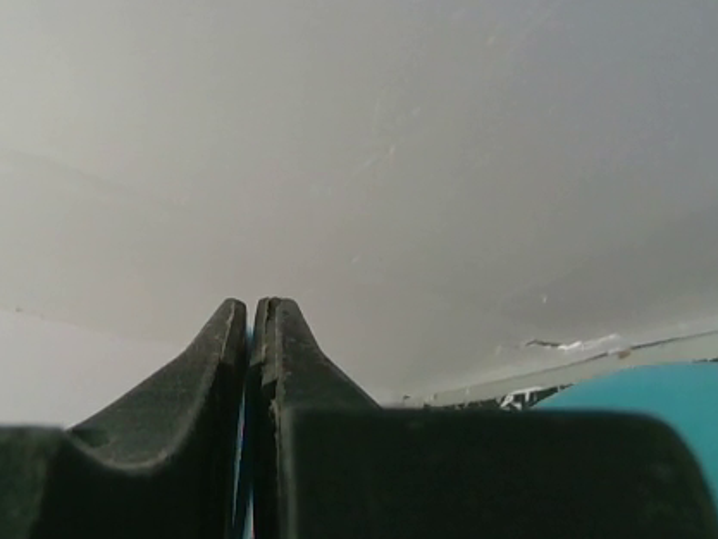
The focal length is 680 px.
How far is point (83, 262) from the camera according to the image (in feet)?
2.070

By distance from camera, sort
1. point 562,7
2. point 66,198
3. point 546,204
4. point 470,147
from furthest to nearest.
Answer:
point 66,198
point 546,204
point 470,147
point 562,7

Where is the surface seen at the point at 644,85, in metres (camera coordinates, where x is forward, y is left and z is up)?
(0.300, -0.122, 0.080)

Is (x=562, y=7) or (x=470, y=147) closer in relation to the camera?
(x=562, y=7)

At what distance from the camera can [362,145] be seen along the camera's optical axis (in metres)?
0.380

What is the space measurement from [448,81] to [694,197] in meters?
0.156

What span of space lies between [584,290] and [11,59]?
16.19 inches

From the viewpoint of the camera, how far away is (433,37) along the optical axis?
0.290 m

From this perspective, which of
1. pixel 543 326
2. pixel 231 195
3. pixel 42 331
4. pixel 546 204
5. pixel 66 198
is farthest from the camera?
pixel 42 331

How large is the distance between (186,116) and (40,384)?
0.556m

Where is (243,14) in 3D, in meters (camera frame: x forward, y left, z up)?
(0.289, 0.051, 0.112)

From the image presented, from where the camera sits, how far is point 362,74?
0.321 metres

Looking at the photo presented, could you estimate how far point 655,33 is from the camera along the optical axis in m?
0.271

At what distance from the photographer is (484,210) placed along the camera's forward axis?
16.85 inches

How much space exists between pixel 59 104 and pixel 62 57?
0.049m

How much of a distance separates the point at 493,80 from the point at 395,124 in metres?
0.063

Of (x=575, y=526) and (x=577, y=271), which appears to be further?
(x=577, y=271)

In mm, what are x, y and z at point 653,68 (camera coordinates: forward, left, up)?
(290, -122, 84)

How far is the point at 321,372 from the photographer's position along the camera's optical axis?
0.323 feet

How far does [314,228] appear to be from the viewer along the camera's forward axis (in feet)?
1.619

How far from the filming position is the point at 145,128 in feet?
1.299

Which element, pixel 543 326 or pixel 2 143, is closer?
pixel 2 143

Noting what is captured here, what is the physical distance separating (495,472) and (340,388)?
0.195ft
